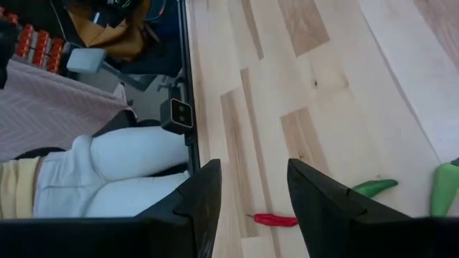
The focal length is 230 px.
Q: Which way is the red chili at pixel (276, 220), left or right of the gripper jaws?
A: right
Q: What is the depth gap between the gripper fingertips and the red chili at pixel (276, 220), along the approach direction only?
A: ~11.5cm
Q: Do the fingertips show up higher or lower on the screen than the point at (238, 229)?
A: higher
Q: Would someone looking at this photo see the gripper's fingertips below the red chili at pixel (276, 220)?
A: no
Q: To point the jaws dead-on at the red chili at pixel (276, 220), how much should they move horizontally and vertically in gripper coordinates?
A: right by 3.9cm / down by 13.1cm
